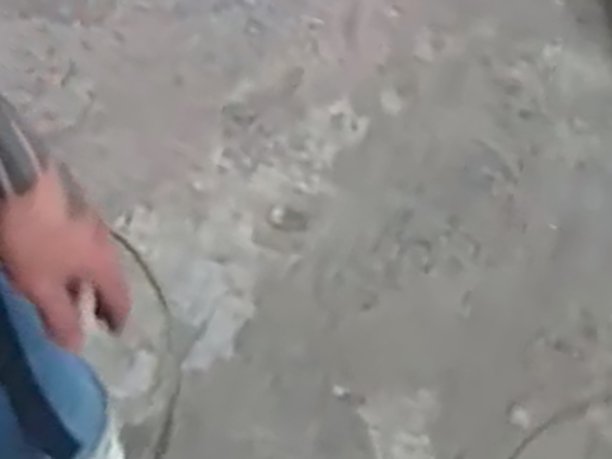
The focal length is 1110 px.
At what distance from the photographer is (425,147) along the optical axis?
5.272 feet

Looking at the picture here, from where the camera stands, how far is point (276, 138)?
1.548 meters

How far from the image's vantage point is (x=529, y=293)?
5.096 ft

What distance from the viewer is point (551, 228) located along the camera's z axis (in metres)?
1.590

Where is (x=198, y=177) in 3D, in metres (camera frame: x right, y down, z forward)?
(-0.149, -0.072, 1.531)

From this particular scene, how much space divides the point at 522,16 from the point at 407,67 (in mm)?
188

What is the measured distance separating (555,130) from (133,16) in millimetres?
631

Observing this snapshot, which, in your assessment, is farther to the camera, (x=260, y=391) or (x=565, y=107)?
(x=565, y=107)

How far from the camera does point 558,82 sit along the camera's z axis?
163.8 centimetres

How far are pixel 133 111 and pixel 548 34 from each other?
0.617 m

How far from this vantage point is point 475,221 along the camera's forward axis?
1585 millimetres

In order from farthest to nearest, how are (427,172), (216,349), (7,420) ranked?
1. (427,172)
2. (216,349)
3. (7,420)

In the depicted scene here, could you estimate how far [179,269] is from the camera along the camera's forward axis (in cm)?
149.0

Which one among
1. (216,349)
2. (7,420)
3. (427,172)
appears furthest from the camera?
(427,172)

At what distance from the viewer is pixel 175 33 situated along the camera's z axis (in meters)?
1.551

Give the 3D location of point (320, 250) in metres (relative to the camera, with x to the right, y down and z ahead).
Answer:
(0.020, 0.029, 1.527)

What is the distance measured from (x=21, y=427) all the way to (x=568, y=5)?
1.187 metres

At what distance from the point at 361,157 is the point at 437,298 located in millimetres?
226

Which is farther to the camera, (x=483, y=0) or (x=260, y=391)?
(x=483, y=0)

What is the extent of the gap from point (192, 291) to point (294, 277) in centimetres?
14.1

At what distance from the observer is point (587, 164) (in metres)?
1.610

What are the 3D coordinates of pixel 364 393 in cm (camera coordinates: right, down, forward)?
(7.8, 21.8, 149.2)

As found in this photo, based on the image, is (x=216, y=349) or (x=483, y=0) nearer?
(x=216, y=349)
